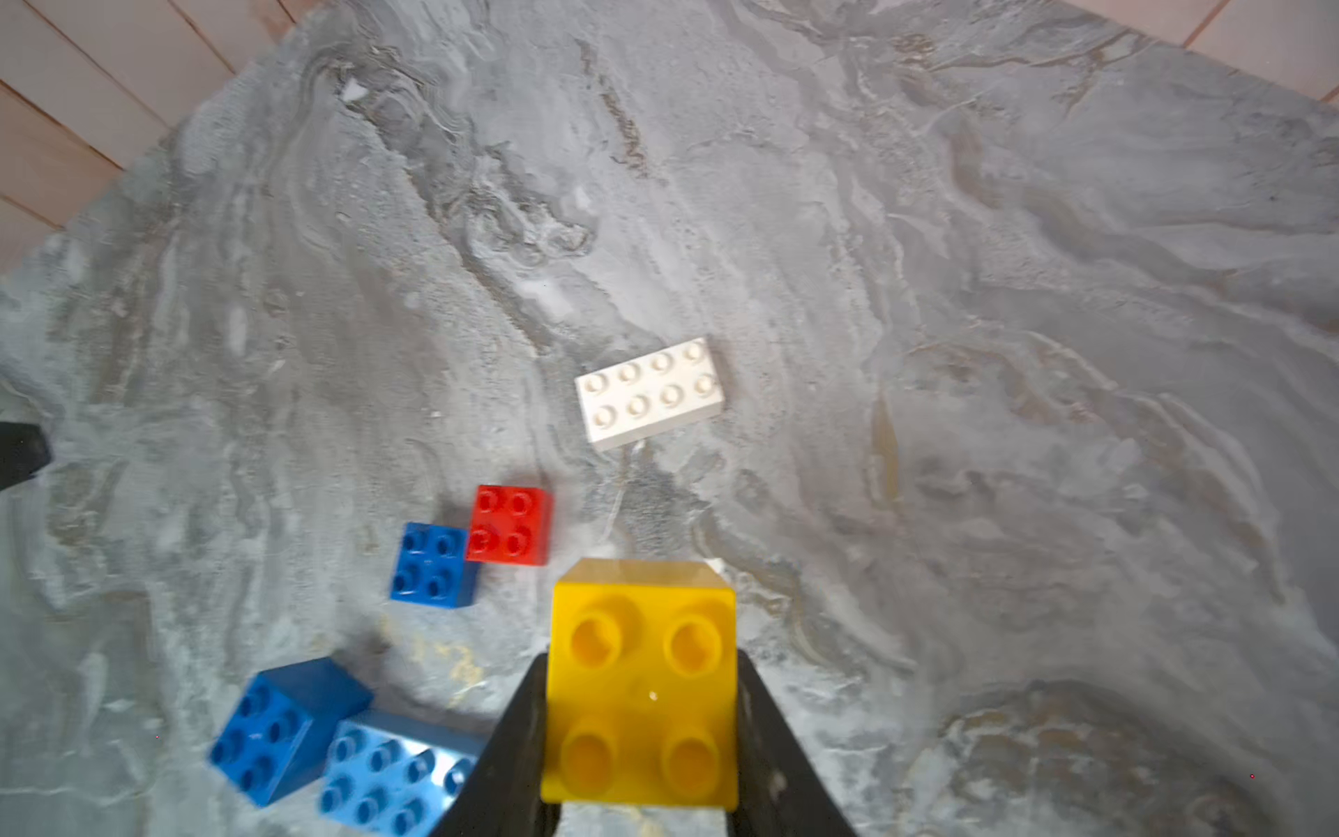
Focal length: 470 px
(1) If the square blue plastic brick at column 432, row 564 were nudged away from the picture's centre line, which way would it travel, right or left?
Solution: left
(2) Would moving the square blue plastic brick at column 432, row 564 leftward in the camera view bring it horizontally closer to the oblong white plastic brick at column 650, row 392?
Solution: no
(3) If this photo were rotated 180 degrees, which side would the oblong light-blue brick at column 390, row 775 be on, left or right?
Solution: right
(4) If the photo were rotated 90 degrees clockwise, which would be further right: the square red plastic brick at column 510, row 524 or the oblong white plastic brick at column 650, row 392?
Solution: the oblong white plastic brick
